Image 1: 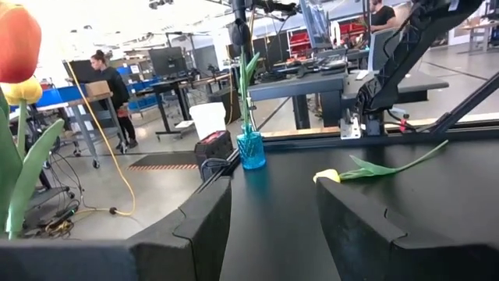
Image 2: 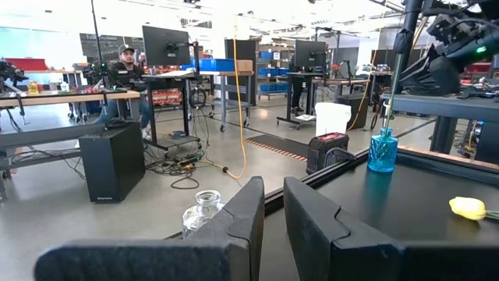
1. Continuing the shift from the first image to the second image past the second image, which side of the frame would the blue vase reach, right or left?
right
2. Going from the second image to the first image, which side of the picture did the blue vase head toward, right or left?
left
